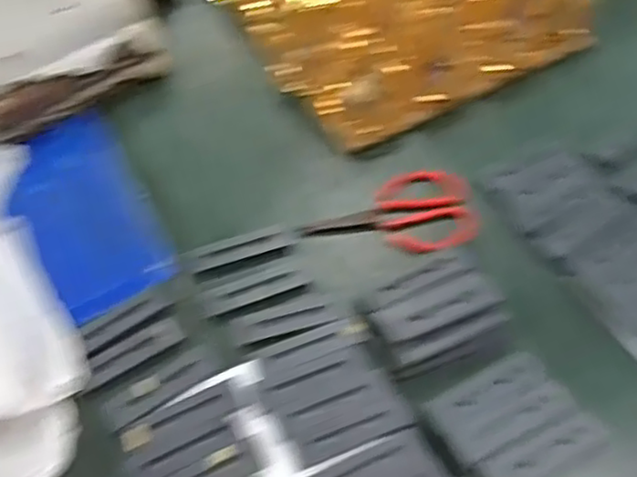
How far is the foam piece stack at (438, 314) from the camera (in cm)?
65.0
